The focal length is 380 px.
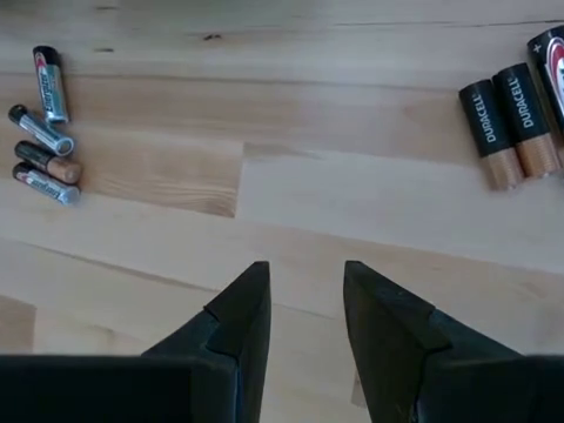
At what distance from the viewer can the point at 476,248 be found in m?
0.183

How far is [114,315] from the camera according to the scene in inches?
9.62

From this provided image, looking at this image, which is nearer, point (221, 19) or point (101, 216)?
point (221, 19)

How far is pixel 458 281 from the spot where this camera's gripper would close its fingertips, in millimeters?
111

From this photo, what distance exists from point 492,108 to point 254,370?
0.156 metres

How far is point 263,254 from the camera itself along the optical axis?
0.214m

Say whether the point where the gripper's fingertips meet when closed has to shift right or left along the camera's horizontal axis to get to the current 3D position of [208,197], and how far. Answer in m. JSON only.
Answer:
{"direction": "left", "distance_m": 0.050}

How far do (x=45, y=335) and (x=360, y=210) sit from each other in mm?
237

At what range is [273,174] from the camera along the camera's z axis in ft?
0.693

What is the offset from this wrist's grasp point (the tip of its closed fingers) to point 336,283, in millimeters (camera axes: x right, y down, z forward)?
(23, 19, 93)

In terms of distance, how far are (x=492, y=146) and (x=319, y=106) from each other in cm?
8.5

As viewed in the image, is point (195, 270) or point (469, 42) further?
point (195, 270)

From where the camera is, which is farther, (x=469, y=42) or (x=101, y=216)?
(x=101, y=216)

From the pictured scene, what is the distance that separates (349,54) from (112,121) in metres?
0.153

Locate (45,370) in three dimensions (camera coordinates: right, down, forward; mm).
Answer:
(-22, 15, 34)

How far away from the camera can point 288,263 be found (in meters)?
0.210

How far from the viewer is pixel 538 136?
0.537 ft

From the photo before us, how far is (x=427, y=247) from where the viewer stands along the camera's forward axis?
189mm

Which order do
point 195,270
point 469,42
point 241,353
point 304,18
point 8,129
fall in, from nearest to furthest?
point 241,353
point 469,42
point 304,18
point 195,270
point 8,129

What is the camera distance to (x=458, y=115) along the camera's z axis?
184 mm

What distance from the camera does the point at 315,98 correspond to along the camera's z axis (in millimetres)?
204

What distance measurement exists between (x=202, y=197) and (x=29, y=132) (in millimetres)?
131

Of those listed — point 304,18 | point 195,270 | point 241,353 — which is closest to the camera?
point 241,353

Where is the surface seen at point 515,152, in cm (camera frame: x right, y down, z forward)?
(10.3, -2.6, 17.1)

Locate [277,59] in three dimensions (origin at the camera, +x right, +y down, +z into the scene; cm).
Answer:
(-0.3, -8.4, 20.9)

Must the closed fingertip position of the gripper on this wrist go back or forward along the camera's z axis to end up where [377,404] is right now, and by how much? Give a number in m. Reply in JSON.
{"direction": "back", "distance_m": 0.029}

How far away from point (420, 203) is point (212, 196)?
0.114m
